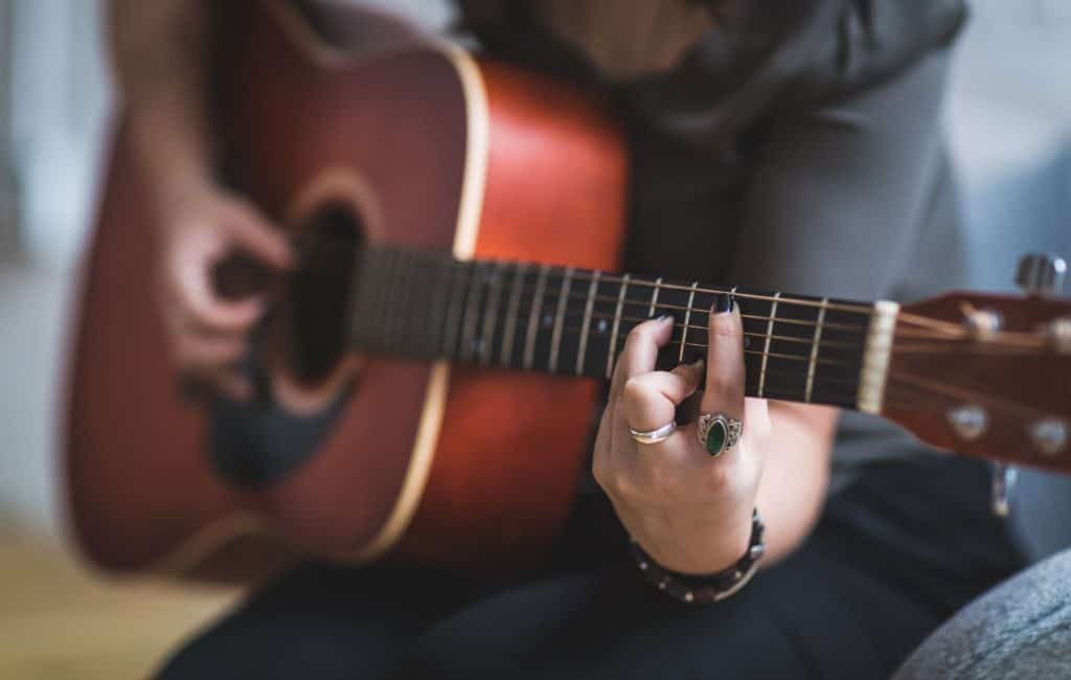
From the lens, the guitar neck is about 772mm away.
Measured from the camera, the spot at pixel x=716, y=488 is 714mm away.
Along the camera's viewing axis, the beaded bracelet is 785mm out.
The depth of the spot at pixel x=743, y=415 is 690mm.
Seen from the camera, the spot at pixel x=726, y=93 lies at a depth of 962mm.
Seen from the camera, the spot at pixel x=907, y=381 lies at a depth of 660mm.
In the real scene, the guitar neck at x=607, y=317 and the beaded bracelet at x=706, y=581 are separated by 156mm, point to point.
